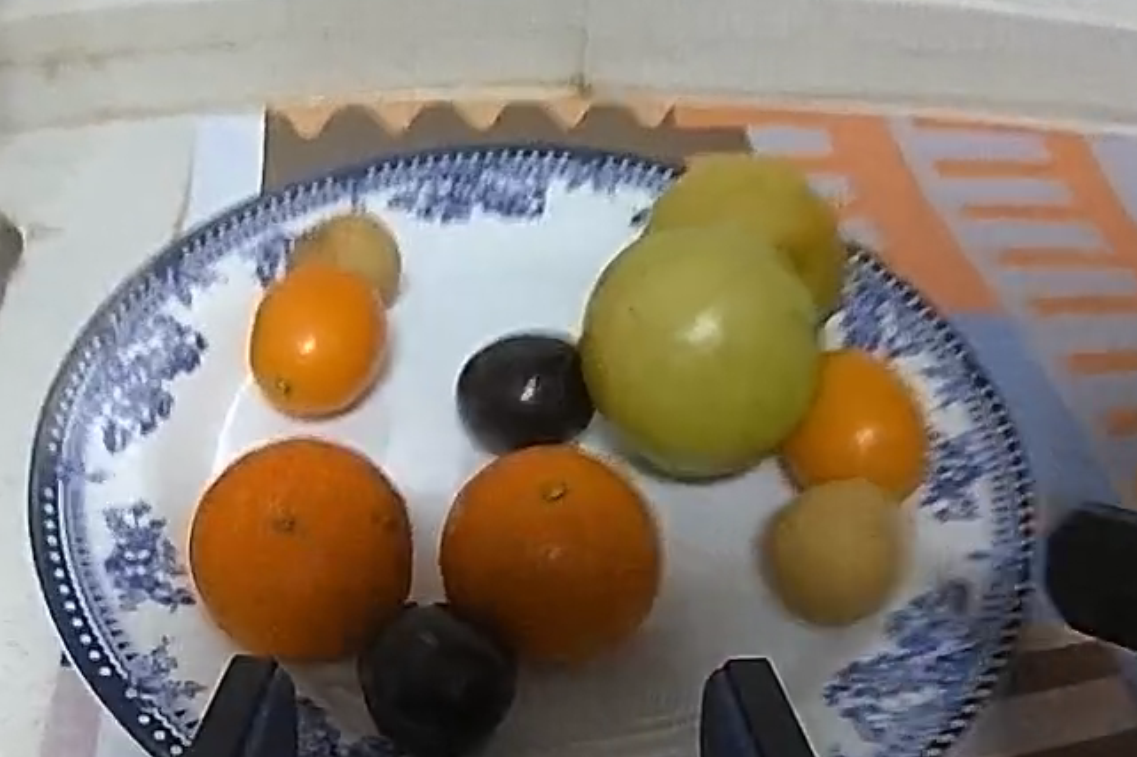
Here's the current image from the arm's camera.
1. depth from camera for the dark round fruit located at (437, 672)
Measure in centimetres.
17 cm
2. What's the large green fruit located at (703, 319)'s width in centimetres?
5 cm
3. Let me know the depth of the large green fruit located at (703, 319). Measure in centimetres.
20 cm
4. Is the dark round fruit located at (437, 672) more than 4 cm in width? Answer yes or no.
No
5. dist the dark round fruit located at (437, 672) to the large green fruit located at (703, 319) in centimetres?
8 cm
